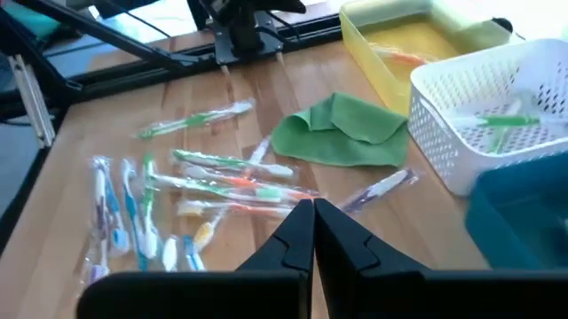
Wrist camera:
[request] Tell me how long the green cloth at 346,133 is, end to end. (Unit: cm)
[reply] 17.1 centimeters.
